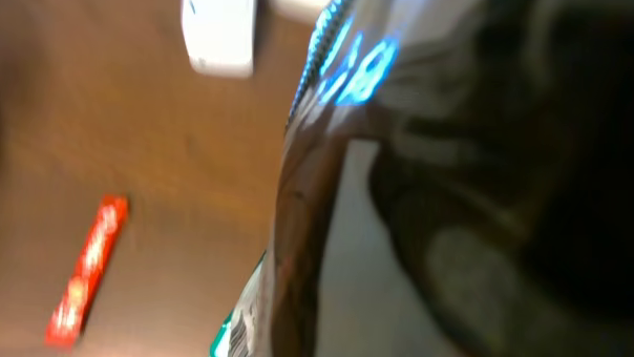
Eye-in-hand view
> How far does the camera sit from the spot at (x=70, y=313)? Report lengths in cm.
Maybe 38.0 centimeters.
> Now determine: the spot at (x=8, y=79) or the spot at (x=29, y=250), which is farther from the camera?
The spot at (x=8, y=79).
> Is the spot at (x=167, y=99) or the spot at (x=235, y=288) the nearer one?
The spot at (x=235, y=288) is in front.
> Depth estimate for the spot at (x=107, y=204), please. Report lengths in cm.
Its depth is about 42.6 centimeters.
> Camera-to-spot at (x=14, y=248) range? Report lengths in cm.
I'd estimate 39.5 centimeters.
